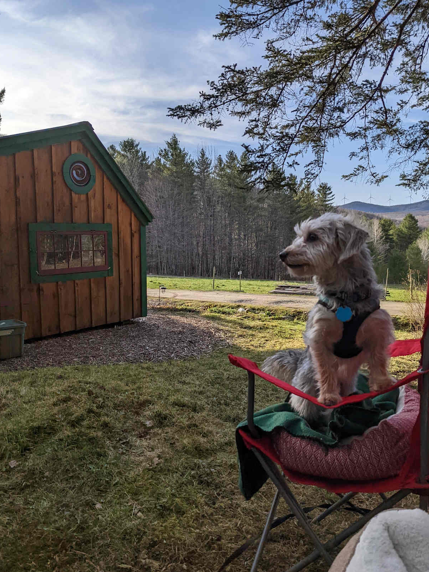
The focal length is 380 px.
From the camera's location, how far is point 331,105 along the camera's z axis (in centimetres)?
520

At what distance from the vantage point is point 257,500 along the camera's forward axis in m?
2.82

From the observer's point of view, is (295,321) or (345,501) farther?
(295,321)

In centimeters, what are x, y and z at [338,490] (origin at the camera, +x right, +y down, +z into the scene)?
(52, 85, 159)

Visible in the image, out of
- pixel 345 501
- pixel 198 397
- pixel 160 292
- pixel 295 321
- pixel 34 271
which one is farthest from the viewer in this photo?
pixel 160 292

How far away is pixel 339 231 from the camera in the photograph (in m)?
1.70

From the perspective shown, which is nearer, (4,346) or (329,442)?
(329,442)

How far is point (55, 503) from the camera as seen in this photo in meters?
2.63

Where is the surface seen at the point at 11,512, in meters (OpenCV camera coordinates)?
(-1.35, 1.50, 2.53)

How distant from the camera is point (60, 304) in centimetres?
730

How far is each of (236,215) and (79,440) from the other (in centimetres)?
3255

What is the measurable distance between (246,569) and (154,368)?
11.9 feet

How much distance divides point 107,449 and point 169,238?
33.3m

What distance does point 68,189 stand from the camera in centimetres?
727

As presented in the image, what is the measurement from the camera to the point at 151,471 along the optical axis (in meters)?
3.06

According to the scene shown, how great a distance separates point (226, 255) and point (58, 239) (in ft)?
94.0

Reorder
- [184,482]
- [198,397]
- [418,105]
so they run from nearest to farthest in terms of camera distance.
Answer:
[184,482]
[198,397]
[418,105]

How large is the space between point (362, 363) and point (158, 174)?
123ft

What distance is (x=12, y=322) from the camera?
6365mm

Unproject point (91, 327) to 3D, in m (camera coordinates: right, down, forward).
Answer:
(-2.56, 0.87, 7.95)

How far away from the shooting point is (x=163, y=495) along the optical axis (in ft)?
9.09

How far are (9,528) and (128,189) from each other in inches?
273
